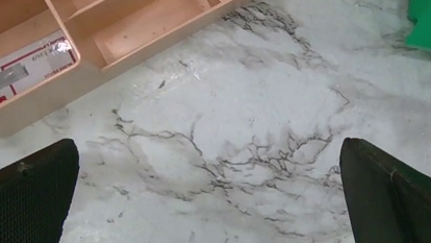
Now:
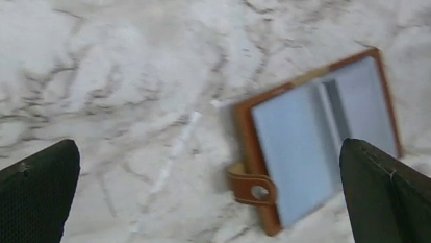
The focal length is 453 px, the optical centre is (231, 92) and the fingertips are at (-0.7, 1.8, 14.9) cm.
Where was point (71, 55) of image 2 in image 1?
[329, 129]
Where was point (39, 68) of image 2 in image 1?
[300, 130]
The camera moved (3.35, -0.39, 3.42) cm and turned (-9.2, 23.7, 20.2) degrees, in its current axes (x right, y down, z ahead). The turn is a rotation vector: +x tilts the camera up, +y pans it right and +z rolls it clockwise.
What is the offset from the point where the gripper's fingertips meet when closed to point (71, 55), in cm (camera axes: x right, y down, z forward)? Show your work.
In image 1: (329, 129)
Lens distortion: small
With the camera's turn undone = (329, 129) rotated by (9.2, -23.7, -20.2) degrees = (136, 54)
Parallax in x = 136 - 71 = 65 px
Pixels from centre = 136 - 231 = -95 px
Depth = (focal length * move right - pixels from centre * move ahead) / parallax = (453 * 3.35 - (-95) * 3.42) / 65 = (1517.55 - (-324.9)) / 65 = 1842.45 / 65 = 28.3 cm
Right of the camera = (x - centre x) * depth / focal length = (71 - 231) * 28.3 / 453 = -10.0 cm
Down from the camera = (y - centre y) * depth / focal length = (55 - 92) * 28.3 / 453 = -2.3 cm
From the fingertips = (right, down, depth) - fingertips = (-10.0, -2.3, 28.3) - (-0.7, 1.8, 14.9) = (-9.3, -4.1, 13.4) cm
If I closed now, would that point be between the fingertips? no
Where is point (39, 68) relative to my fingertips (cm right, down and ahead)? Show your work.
In image 1: (300, 130)
Lens distortion: small
With the camera's turn undone = (300, 130) rotated by (9.2, -23.7, -20.2) degrees = (109, 65)
Parallax in x = 109 - 39 = 70 px
Pixels from centre = 109 - 231 = -122 px
Depth = (focal length * move right - pixels from centre * move ahead) / parallax = (453 * 3.35 - (-122) * 3.42) / 70 = (1517.55 - (-417.24)) / 70 = 1934.79 / 70 = 27.6 cm
Right of the camera = (x - centre x) * depth / focal length = (39 - 231) * 27.6 / 453 = -11.7 cm
Down from the camera = (y - centre y) * depth / focal length = (68 - 92) * 27.6 / 453 = -1.5 cm
From the fingertips = (right, down, depth) - fingertips = (-11.7, -1.5, 27.6) - (-0.7, 1.8, 14.9) = (-11.0, -3.3, 12.7) cm
If I closed now, would that point be between the fingertips? no
